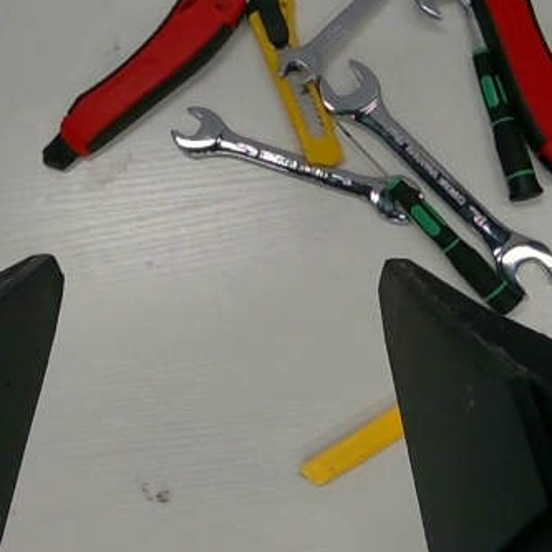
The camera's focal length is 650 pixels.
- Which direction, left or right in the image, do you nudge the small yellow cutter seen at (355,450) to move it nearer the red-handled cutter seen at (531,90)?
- right
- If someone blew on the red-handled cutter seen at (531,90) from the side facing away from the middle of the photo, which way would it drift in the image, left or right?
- left
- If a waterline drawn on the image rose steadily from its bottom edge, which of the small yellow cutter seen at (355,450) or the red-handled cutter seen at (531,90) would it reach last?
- the red-handled cutter
